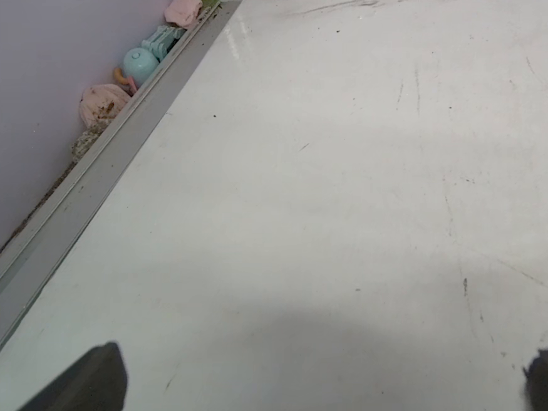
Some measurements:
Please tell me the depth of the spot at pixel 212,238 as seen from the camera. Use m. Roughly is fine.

around 0.23 metres

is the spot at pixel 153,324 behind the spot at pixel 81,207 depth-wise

no

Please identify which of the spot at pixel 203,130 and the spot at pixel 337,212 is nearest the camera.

the spot at pixel 337,212

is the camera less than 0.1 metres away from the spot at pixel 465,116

no

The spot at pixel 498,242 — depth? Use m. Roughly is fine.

around 0.19 metres

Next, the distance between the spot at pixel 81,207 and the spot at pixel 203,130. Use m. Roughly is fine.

around 0.09 metres

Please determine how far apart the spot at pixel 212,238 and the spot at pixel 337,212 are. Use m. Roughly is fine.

around 0.07 metres

